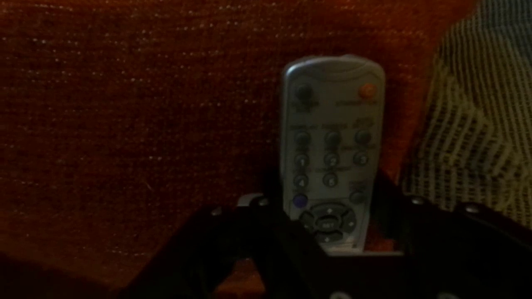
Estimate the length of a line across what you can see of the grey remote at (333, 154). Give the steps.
True size ≈ 4.7 cm
Endpoints: (280, 152), (378, 156)
Size in the image = √((378 - 280)² + (156 - 152)²) = 98 px
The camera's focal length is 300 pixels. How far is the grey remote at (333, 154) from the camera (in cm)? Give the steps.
Distance from the camera = focal length · true size / size in the image = 300 · 4.7 / 98 = 14.4 cm
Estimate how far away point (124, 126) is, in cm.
15.7
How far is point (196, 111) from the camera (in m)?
0.153
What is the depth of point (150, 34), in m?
0.159
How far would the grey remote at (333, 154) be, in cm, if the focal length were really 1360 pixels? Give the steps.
Distance from the camera = focal length · true size / size in the image = 1360 · 4.7 / 98 = 65.2 cm
